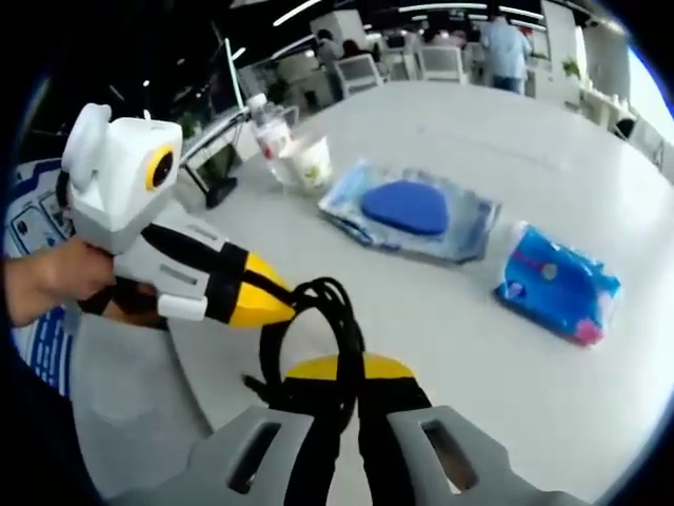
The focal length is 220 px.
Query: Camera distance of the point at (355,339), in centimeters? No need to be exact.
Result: roughly 13 cm
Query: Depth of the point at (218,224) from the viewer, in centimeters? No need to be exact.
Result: roughly 39 cm
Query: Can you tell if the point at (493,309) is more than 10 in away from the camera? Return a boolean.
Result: false
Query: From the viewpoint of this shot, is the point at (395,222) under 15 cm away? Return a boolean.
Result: false
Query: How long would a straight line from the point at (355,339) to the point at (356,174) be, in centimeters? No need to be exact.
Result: roughly 24 cm
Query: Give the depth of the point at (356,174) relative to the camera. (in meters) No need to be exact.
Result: roughly 0.30 m
